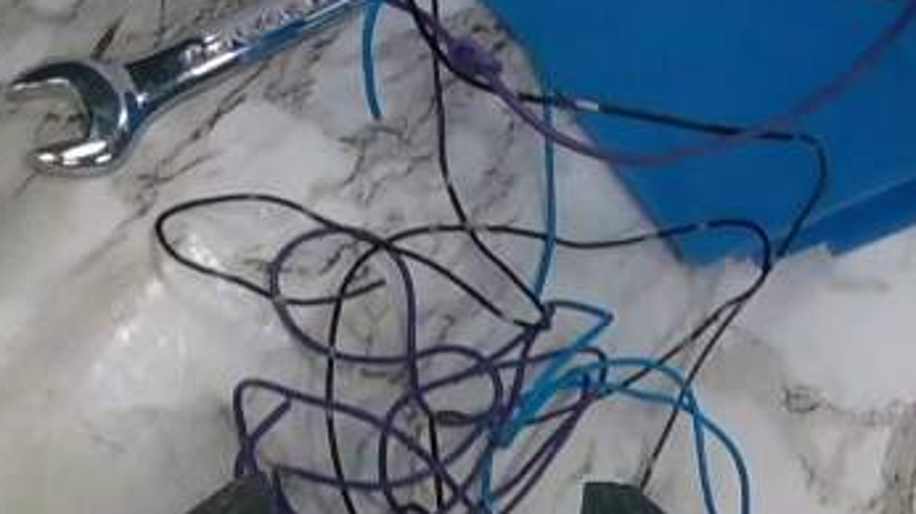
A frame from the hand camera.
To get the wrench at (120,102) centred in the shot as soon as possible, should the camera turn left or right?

left

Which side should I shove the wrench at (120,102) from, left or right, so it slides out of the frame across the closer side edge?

right

